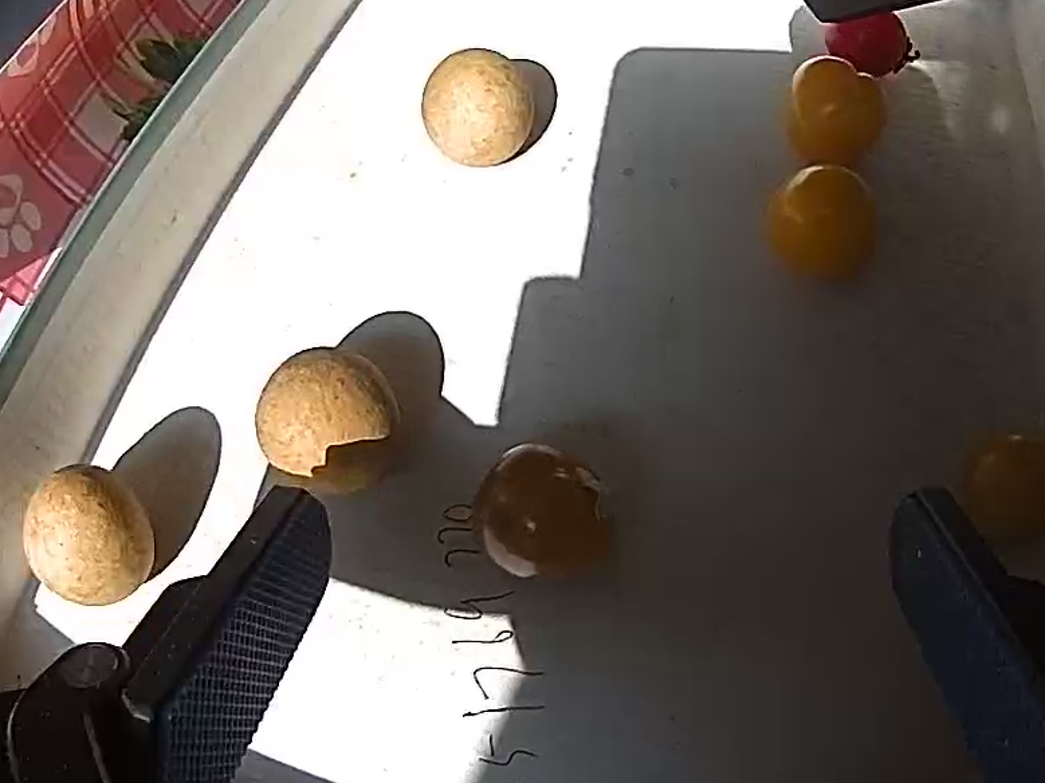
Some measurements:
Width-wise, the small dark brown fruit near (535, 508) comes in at 2 centimeters.
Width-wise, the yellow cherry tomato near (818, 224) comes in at 2 centimeters.
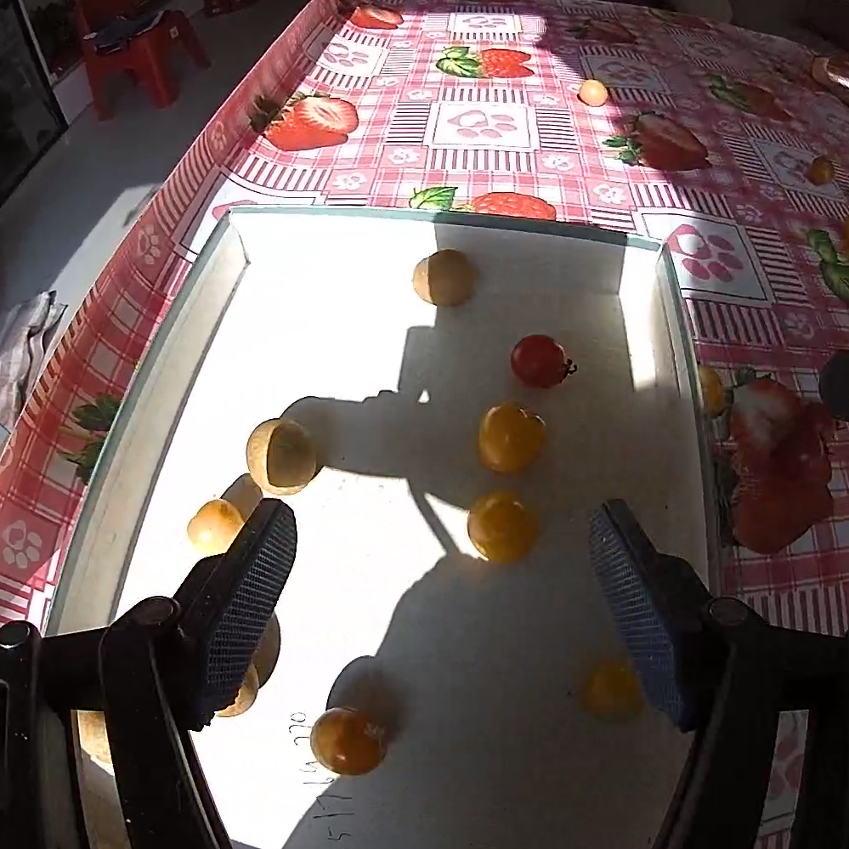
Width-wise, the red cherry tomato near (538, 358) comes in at 2 centimeters.
